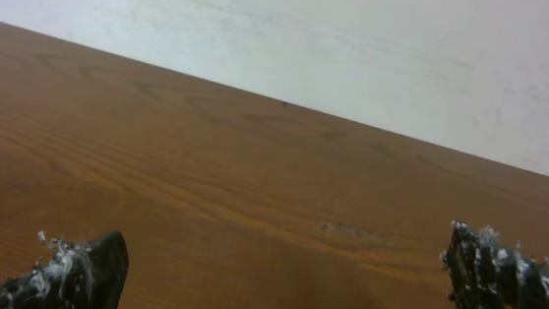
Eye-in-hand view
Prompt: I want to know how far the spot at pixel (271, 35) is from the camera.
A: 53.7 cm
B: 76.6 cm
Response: A

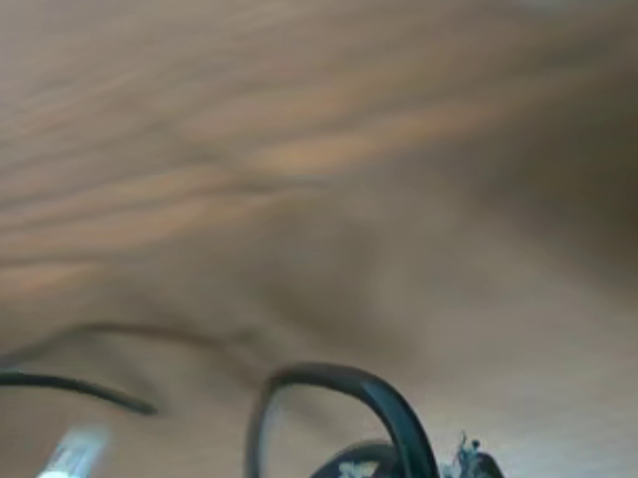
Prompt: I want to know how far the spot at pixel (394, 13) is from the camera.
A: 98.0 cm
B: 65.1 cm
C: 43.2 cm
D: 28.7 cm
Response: D

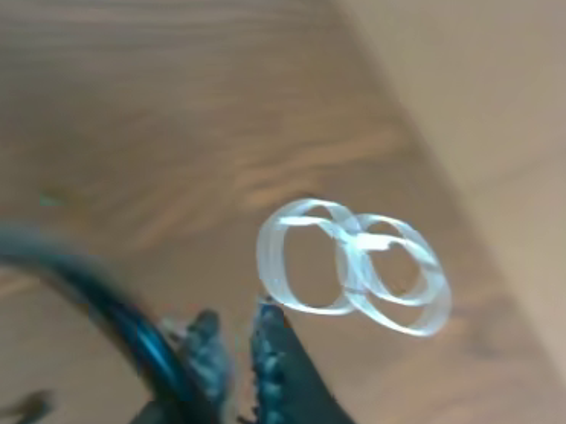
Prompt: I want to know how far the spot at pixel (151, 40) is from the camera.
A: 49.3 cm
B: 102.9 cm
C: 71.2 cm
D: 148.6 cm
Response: A

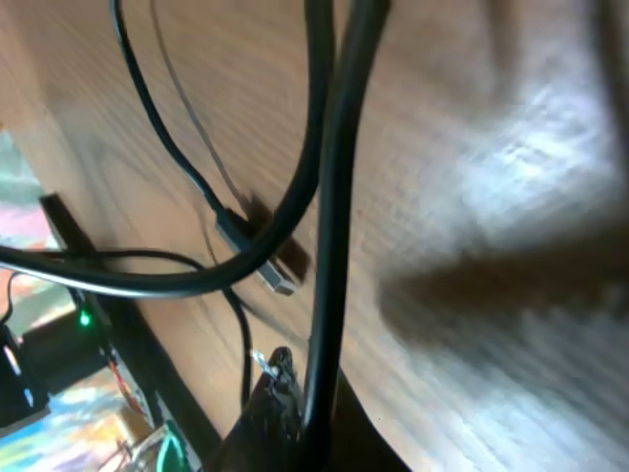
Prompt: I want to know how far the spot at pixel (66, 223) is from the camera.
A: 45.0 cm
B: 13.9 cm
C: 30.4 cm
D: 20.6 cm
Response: A

